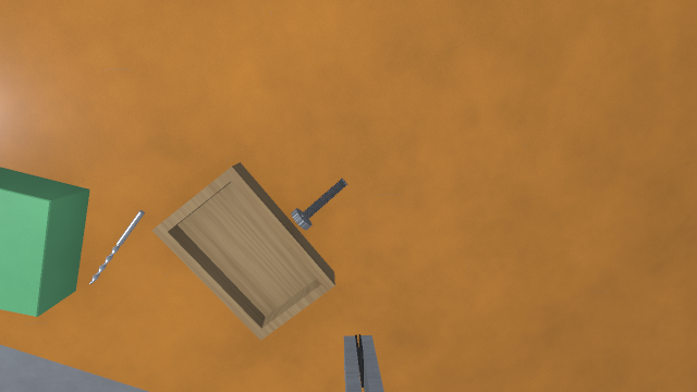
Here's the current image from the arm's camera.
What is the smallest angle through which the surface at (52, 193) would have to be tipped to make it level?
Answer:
About 90 degrees
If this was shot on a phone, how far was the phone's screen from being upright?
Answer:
About 77 degrees
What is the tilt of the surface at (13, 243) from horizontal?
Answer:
About 0 degrees
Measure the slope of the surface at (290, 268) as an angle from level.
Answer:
About 0 degrees
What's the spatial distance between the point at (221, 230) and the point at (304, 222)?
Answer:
About 52 mm
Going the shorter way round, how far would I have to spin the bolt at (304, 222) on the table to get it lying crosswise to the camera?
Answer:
About 41 degrees
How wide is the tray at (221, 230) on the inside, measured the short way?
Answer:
About 47 mm
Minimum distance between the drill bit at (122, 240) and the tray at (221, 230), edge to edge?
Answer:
About 13 mm
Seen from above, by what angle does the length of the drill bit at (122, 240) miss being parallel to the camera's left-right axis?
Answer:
About 51 degrees
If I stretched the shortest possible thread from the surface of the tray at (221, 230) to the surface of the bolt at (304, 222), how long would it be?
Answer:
About 5 mm
